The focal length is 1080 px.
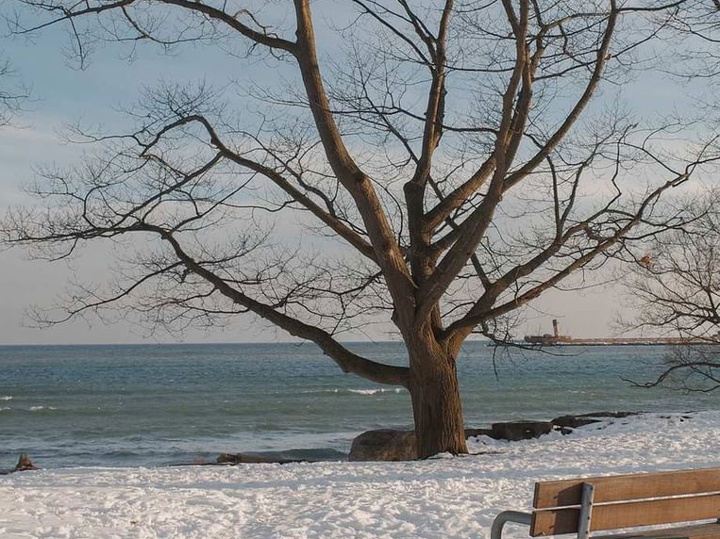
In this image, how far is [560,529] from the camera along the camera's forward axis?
5.28 meters

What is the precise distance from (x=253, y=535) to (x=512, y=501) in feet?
7.80

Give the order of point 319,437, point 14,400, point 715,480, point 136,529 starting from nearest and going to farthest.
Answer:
point 715,480, point 136,529, point 319,437, point 14,400

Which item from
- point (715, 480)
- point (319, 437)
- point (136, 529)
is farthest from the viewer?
point (319, 437)

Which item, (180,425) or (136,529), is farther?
(180,425)

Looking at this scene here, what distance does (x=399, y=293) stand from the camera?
13.8m

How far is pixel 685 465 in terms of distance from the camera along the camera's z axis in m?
11.2

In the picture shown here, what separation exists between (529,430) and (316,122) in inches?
298

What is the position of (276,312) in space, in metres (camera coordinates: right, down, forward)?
(-1.13, 0.57, 14.69)

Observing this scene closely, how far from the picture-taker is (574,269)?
14.8 metres

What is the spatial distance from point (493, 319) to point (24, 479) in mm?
6470

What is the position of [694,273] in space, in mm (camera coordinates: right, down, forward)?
(6960, 82, 22386)

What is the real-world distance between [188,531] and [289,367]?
7128cm

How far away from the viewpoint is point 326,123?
13.7 meters

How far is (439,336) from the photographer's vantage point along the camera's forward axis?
14.1 metres

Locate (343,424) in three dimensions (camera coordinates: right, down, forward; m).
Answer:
(-0.47, 4.40, 31.08)

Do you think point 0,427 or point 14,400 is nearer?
point 0,427

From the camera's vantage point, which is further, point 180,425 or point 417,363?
point 180,425

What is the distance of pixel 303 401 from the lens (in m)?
41.7

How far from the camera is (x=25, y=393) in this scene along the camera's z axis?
4981cm

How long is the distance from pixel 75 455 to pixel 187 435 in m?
5.05

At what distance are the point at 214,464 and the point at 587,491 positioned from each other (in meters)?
10.8

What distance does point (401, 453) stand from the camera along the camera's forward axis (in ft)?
49.9
